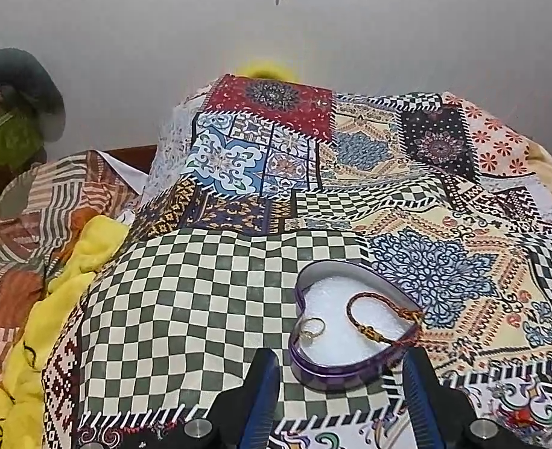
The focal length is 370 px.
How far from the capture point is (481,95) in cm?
136.3

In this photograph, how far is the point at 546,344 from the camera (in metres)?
0.221

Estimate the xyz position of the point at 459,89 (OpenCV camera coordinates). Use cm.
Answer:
(74.4, -59.4, 135.9)

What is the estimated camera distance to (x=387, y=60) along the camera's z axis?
4.308 feet

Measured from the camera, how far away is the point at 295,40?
1.287 m

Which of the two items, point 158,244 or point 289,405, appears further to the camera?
point 158,244

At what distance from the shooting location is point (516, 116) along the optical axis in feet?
4.582

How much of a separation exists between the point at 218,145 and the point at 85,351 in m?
0.361

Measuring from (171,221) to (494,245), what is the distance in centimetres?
34.1

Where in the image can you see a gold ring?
(312, 327)

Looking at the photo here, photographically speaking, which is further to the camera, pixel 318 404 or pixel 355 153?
pixel 355 153

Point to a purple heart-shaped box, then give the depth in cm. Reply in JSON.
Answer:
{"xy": [341, 377], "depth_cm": 22.9}

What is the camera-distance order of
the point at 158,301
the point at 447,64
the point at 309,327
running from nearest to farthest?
the point at 309,327
the point at 158,301
the point at 447,64

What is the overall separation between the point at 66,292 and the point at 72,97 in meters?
1.343

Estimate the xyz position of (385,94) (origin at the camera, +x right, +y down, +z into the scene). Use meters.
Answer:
(0.423, -0.538, 1.400)

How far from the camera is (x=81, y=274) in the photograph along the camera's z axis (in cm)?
42.4

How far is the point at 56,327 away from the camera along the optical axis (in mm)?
356

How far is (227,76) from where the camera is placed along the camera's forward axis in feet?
2.530

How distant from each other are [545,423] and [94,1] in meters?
1.686

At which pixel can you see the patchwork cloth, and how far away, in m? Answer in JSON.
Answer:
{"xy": [462, 262], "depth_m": 0.330}
